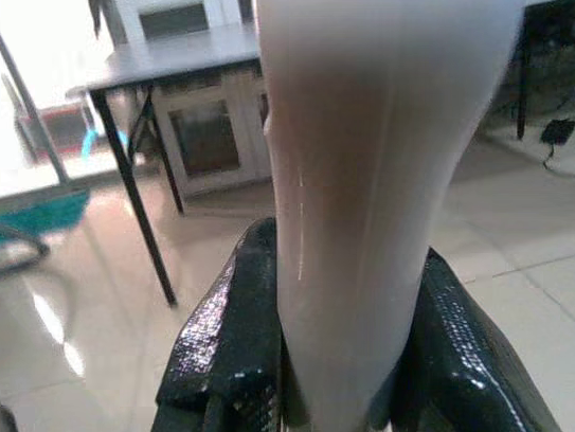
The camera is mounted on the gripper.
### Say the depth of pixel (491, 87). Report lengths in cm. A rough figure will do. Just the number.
6

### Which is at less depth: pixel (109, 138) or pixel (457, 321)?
pixel (457, 321)

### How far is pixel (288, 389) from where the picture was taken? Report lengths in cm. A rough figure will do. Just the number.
7

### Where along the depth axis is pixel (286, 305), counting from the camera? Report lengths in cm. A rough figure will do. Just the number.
6

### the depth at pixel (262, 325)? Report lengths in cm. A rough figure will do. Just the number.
6

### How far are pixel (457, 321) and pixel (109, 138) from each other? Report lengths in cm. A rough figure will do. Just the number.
106

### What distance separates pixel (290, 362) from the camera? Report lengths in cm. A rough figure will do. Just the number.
6

